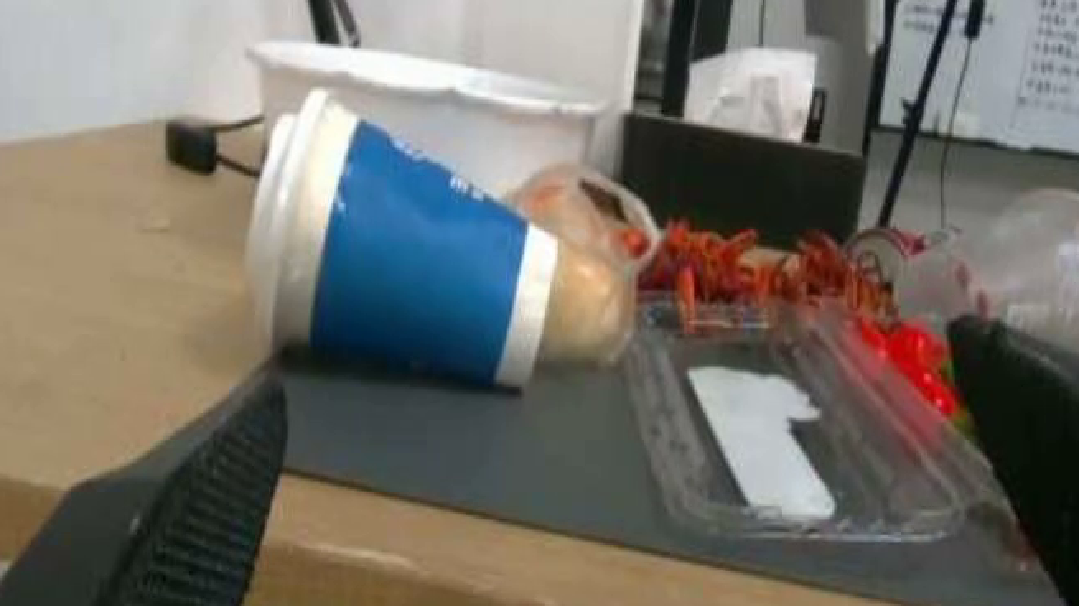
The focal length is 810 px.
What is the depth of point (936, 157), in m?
2.752
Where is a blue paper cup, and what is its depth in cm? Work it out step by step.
Position in the image: (383, 259)
Edges: (254, 211), (553, 271)
Size in pixels = sqrt((553 - 254)**2 + (271 - 211)**2) = 305 px
Physical size ~ 12.3 cm
Distance from the camera = focal length * physical size / size in pixels = 810 * 12.3 / 305 = 32.7 cm
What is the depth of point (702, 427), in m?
0.344
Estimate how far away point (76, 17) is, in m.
0.878
